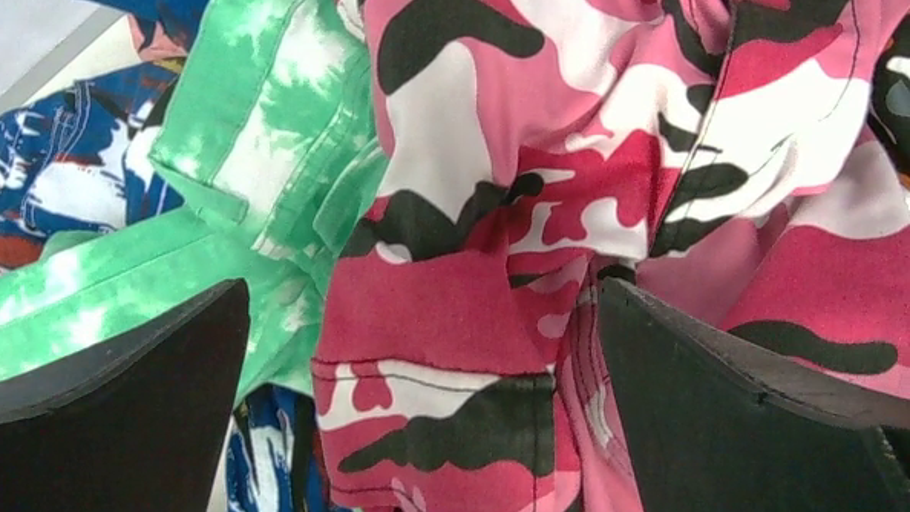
**distance left right from fingers to the pink camouflage garment at x=589, y=160?
(A) left: 67 mm
(B) right: 67 mm**
B

**Range to the pink camouflage garment at x=589, y=160?
(A) 435 mm
(B) 244 mm
(C) 137 mm**
B

